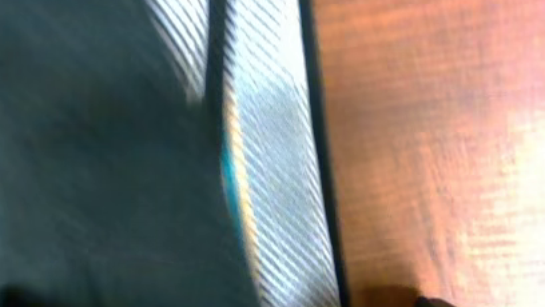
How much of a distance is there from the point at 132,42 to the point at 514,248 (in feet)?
0.317

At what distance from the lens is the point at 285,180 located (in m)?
0.101

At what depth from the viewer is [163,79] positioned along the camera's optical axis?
3.88 inches

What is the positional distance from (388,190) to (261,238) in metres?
0.031

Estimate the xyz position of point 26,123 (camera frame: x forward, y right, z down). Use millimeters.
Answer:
(99, -61, -7)

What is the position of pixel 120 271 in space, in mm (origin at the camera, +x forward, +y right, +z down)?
(102, -37, 29)

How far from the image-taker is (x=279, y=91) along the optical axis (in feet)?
0.327

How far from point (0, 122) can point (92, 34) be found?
0.032m

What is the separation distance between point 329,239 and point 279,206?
1.4 centimetres

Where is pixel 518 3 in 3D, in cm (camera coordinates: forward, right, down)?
(9.7, 5.0, -3.1)

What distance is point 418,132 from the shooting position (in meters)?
0.102

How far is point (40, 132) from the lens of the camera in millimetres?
99

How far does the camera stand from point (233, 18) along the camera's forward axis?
0.097 metres

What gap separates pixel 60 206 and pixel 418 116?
8.6 cm

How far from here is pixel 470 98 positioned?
100 millimetres

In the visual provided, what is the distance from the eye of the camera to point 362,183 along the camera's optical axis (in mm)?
104

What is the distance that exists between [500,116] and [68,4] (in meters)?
0.100

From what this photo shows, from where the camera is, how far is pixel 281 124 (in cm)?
10.0
